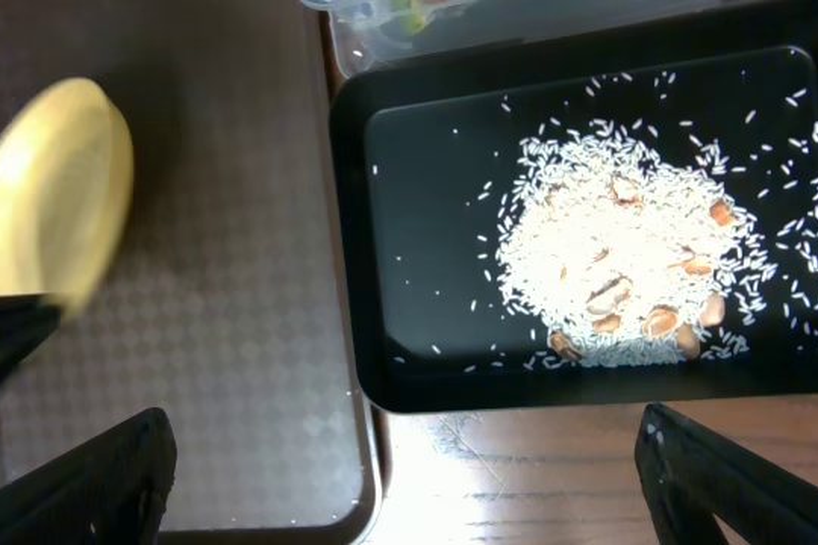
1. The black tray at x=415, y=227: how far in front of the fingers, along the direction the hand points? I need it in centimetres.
21 centimetres
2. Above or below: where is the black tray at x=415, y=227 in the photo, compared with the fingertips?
above
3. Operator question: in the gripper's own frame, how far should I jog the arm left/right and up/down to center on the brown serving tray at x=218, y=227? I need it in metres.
left: 0.12 metres, then down: 0.04 metres
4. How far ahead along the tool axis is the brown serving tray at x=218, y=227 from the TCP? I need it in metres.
0.23 metres
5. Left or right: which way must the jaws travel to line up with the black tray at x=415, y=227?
right
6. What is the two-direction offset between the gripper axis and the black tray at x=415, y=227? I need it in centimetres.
right: 1 centimetre, then down: 3 centimetres
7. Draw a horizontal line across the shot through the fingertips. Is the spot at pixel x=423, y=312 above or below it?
above
